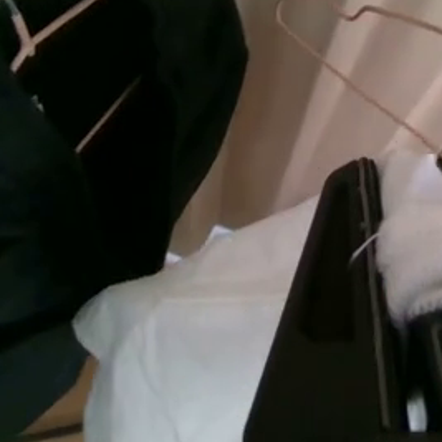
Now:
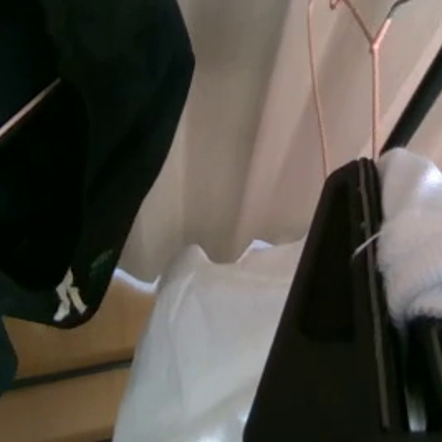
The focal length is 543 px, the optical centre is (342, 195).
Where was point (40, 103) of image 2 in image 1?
[123, 102]
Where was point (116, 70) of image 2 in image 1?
[193, 68]
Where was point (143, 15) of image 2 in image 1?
[220, 14]
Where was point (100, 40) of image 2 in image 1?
[182, 40]
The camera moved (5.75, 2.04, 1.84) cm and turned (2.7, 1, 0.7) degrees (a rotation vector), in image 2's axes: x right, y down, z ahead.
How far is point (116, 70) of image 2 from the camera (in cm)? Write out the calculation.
Same point in image 1: (193, 68)
Lens distortion: small
With the camera's turn undone = (193, 68) rotated by (-2.7, -1, -0.7) degrees = (183, 96)
Disparity in x = 183 - 116 = 67 px
Pixels from centre = 183 - 342 = -159 px
Depth = (focal length * move right - pixels from centre * move ahead) / disparity = (543 * 5.75 - (-159) * 1.84) / 67 = (3122.25 - (-292.56)) / 67 = 3414.81 / 67 = 51.0 cm
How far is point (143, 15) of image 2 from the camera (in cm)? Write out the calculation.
Same point in image 1: (220, 14)
Lens distortion: small
With the camera's turn undone = (220, 14) rotated by (-2.7, -1, -0.7) degrees = (210, 43)
Disparity in x = 210 - 143 = 67 px
Pixels from centre = 210 - 342 = -132 px
Depth = (focal length * move right - pixels from centre * move ahead) / disparity = (543 * 5.75 - (-132) * 1.84) / 67 = (3122.25 - (-242.88)) / 67 = 3365.13 / 67 = 50.2 cm
